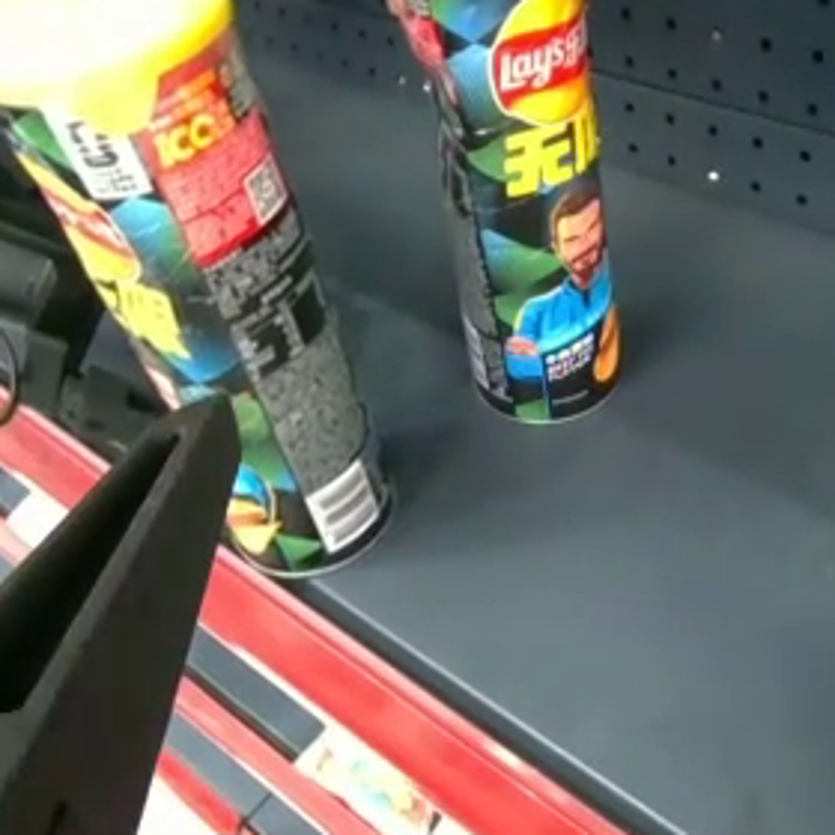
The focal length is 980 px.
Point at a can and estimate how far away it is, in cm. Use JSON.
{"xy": [156, 177], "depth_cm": 22.8}
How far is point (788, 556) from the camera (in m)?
0.350
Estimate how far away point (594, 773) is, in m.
0.304
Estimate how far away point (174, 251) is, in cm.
24.4
